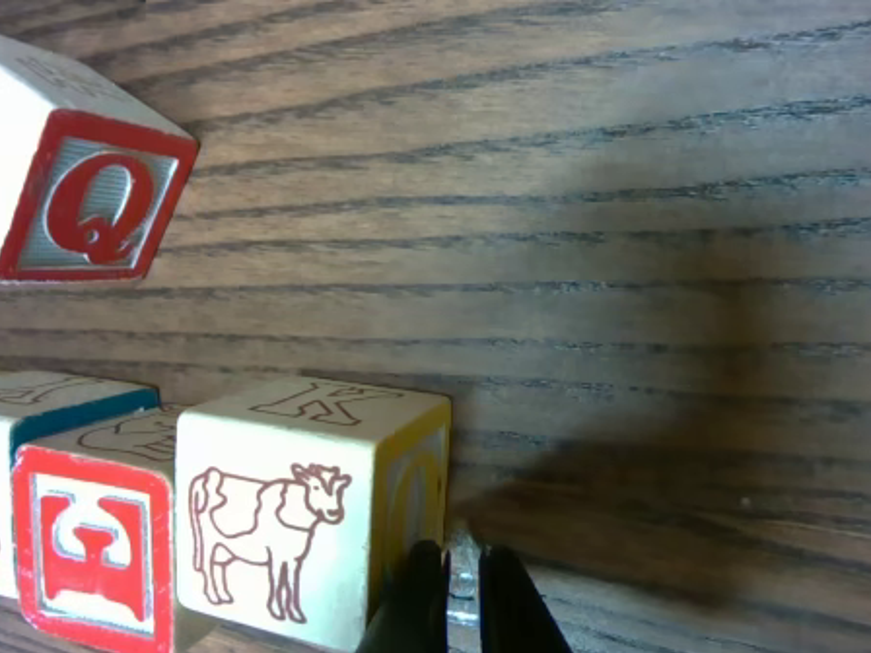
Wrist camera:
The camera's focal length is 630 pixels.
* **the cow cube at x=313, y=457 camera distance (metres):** 0.080
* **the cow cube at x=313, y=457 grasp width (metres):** 0.039
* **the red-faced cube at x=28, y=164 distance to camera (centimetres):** 8.8
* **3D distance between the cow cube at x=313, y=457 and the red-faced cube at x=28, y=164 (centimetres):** 5.9
